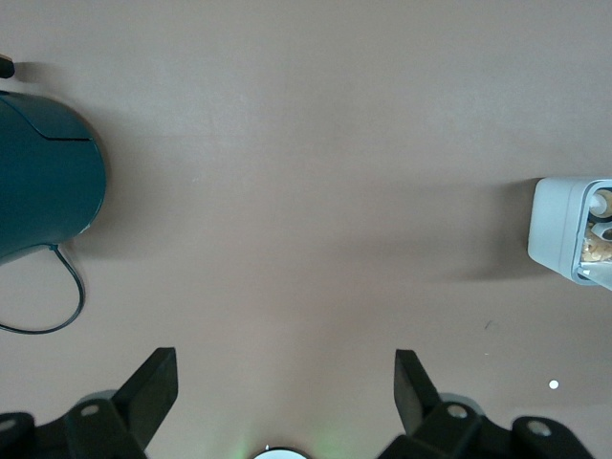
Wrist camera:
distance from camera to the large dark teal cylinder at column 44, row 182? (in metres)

approximately 0.439 m

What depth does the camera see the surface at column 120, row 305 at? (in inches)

approximately 25.4 in

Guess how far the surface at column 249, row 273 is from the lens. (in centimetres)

approximately 63.5 cm

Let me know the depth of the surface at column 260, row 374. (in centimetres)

approximately 67.8 cm

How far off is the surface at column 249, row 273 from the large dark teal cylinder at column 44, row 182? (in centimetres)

approximately 31.8 cm

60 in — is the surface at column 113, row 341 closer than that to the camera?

yes

